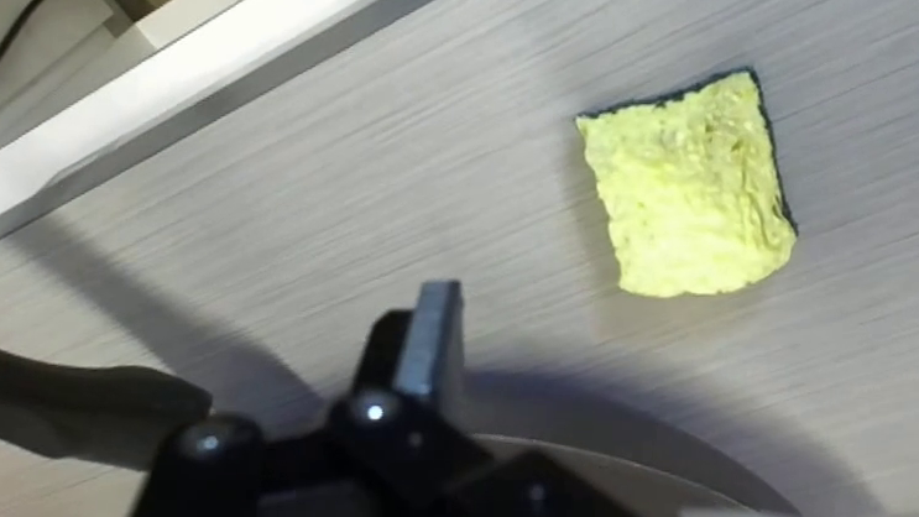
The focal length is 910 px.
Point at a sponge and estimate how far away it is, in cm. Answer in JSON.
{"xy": [693, 189], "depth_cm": 26.3}
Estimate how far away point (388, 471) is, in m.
0.105
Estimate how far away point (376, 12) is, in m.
0.268
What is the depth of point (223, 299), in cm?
33.7
